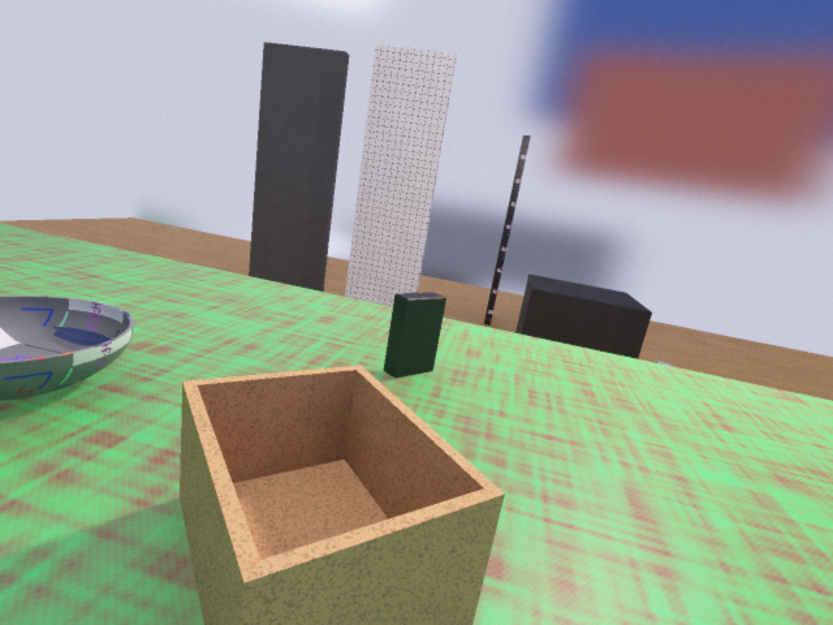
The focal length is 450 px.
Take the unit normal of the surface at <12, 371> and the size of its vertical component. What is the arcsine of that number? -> about 9°
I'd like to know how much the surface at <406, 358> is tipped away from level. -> about 90°
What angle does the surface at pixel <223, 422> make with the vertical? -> about 0°
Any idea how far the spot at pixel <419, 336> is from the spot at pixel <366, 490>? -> about 0.127 m
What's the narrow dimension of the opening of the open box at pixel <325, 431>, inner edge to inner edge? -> about 0.056 m
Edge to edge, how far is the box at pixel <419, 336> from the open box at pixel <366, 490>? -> about 0.093 m
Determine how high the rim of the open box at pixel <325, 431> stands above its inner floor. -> about 0.040 m
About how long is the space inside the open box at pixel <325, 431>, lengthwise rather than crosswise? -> about 0.076 m
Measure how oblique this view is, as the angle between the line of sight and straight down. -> about 75°
